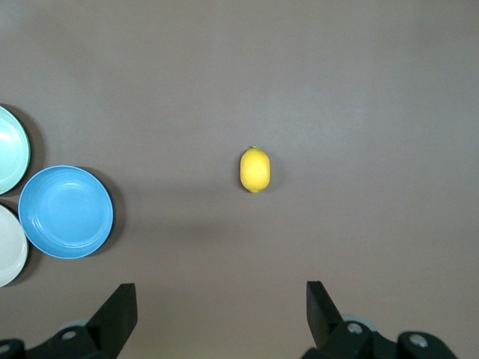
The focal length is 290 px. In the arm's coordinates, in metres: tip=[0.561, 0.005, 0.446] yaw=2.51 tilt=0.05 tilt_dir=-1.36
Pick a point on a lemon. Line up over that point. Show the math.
Lemon: pixel (255, 173)
Where the gripper would land: (241, 190)
Offset right in the image ≈ 0.028 m
Offset up in the image ≈ 0.039 m
Image right, in the arm's axes = (cos(yaw), sin(yaw)) = (cos(2.51), sin(2.51)) = (-0.807, 0.590)
Image up, in the arm's axes = (-sin(yaw), cos(yaw)) = (-0.590, -0.807)
Move = offset right * image right + offset up * image up = 0.028 * (-0.807, 0.590) + 0.039 * (-0.590, -0.807) = (-0.046, -0.015) m
Goal = tip + move = (0.561, 0.005) + (-0.046, -0.015) = (0.515, -0.010) m
Length of the move = sqrt((-0.046)^2 + (-0.015)^2) = 0.048 m
Lined up before the move (within 0.02 m)? 0.048 >= 0.02, so no
